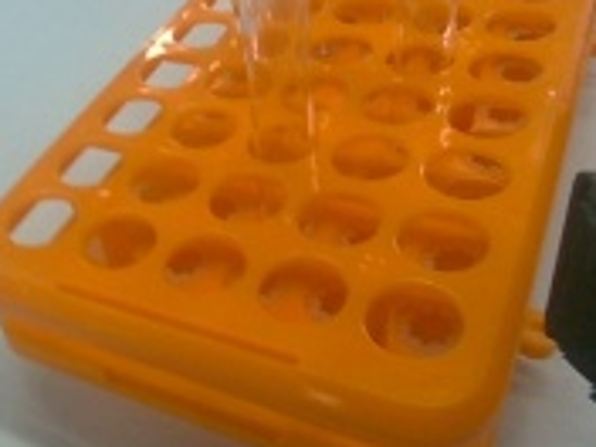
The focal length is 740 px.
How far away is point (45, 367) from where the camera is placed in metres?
0.198

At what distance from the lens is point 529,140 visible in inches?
7.18

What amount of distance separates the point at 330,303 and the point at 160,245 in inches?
1.56

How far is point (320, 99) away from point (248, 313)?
0.246 feet

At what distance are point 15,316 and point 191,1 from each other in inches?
5.15

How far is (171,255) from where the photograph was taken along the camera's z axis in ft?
0.532

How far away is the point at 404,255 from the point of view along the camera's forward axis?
0.160 m

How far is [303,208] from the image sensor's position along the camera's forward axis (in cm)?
17.1

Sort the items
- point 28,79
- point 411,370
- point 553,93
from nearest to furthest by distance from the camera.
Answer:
point 411,370, point 553,93, point 28,79

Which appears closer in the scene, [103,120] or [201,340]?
[201,340]

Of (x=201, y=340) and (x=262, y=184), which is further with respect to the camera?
(x=262, y=184)

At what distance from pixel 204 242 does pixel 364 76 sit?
0.233 feet

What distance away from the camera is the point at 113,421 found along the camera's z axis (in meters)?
0.186

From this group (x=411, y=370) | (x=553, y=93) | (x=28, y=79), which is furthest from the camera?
(x=28, y=79)

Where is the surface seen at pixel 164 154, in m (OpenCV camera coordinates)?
(-0.035, -0.018, 0.187)

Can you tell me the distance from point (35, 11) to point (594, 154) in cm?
26.1

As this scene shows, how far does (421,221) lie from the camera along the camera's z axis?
0.166 m

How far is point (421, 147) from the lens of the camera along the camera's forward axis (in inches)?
7.17

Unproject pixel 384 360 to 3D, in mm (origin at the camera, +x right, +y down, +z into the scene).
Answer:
(15, 25, 140)

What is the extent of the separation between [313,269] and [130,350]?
43 millimetres

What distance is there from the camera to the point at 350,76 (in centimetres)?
20.7

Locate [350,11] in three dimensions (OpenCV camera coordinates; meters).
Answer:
(0.016, -0.067, 0.238)

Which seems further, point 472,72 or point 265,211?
point 472,72
